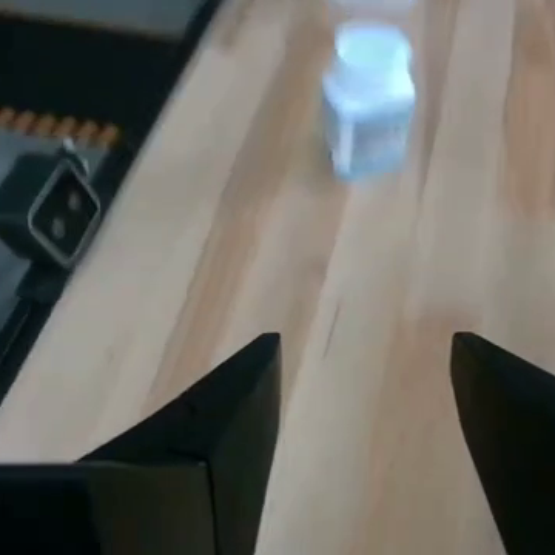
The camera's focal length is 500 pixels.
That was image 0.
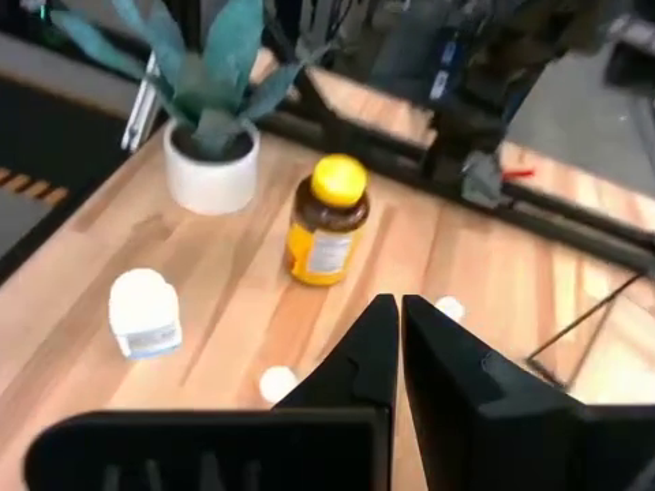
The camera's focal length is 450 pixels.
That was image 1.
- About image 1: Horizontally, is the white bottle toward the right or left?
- left
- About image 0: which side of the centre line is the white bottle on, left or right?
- right
